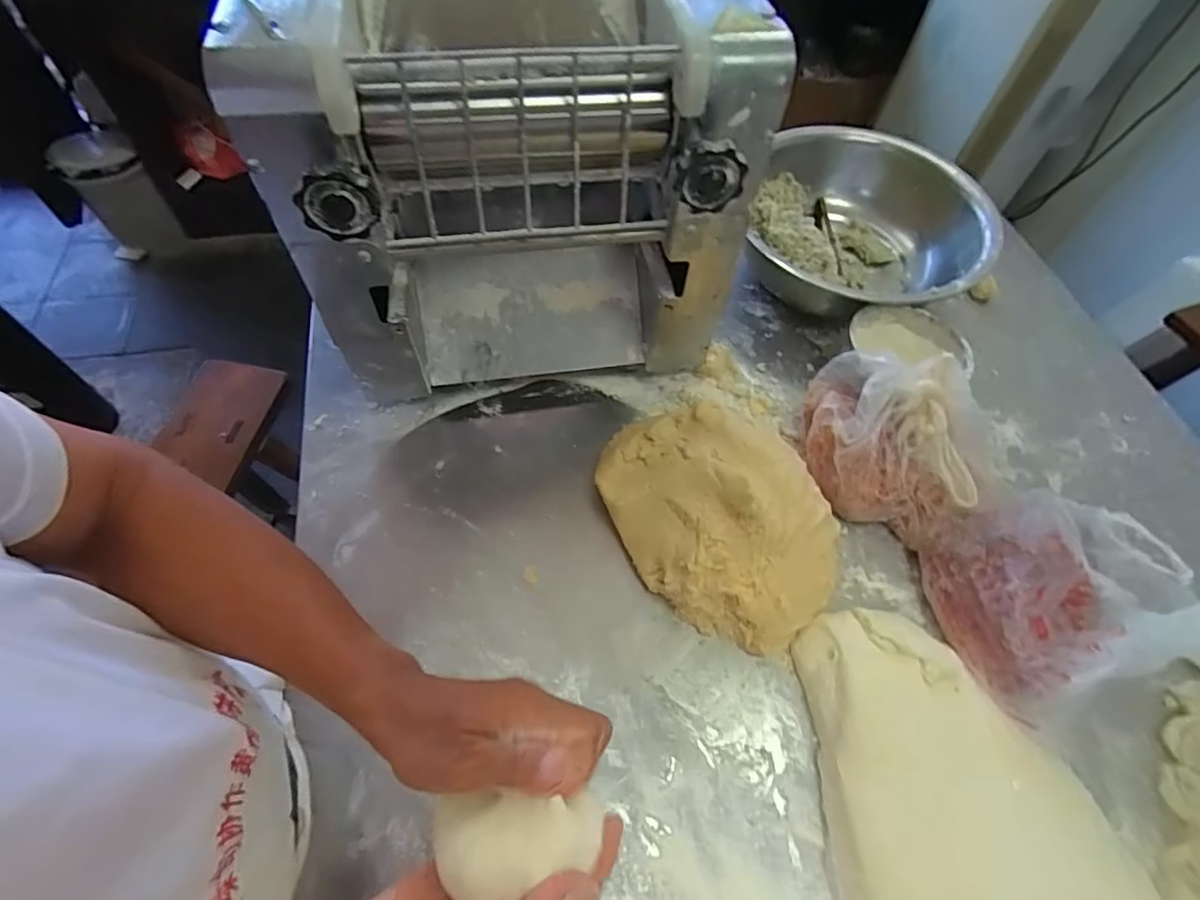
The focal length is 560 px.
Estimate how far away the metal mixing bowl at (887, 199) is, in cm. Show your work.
Edges: (746, 234), (1004, 234)
Actual span: about 40.2 cm
Span in pixels = 1004 - 746 = 258 px
Distance = focal length * actual span / span in pixels = 560 * 40.2 / 258 = 87.3 cm
